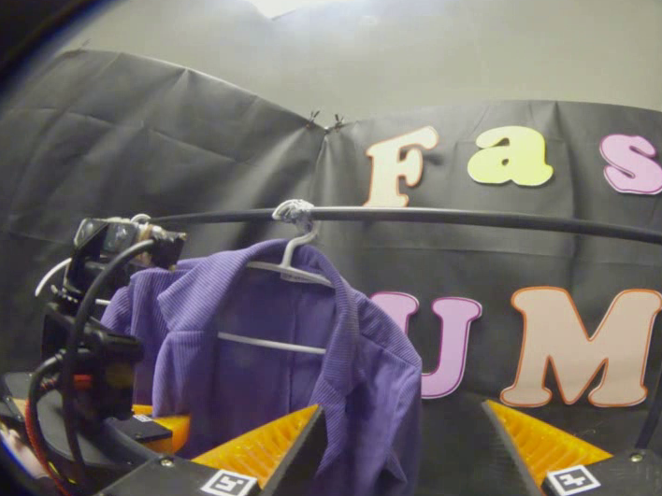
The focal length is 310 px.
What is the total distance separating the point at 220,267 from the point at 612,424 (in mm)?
766

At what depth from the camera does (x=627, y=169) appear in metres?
0.45

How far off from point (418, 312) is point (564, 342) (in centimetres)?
35.3

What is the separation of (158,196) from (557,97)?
1355 mm

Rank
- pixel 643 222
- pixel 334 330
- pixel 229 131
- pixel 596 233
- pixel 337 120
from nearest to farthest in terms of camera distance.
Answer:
pixel 596 233
pixel 334 330
pixel 643 222
pixel 229 131
pixel 337 120

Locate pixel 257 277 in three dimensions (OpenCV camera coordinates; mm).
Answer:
(-87, 37, 342)

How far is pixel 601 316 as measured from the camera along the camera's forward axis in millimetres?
389

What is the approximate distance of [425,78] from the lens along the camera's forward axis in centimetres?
104.3

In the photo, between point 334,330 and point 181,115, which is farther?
point 181,115

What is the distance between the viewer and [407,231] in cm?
78.9

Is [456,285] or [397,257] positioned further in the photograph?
[397,257]

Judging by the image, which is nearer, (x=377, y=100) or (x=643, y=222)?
(x=643, y=222)

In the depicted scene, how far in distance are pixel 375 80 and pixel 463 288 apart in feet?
3.74

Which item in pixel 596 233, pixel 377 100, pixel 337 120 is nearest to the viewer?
pixel 596 233

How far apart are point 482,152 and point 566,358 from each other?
0.68 m

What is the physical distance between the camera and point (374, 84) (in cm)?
118.8

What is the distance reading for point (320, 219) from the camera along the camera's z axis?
14.21 inches

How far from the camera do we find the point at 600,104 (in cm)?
56.0

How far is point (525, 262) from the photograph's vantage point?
21.28 inches

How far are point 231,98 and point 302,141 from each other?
398 millimetres

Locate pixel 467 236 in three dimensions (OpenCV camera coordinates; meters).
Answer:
(0.326, -0.037, 0.661)

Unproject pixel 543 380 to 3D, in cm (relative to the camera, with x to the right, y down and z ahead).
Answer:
(41.1, 29.5, 42.1)

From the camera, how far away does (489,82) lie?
872 mm
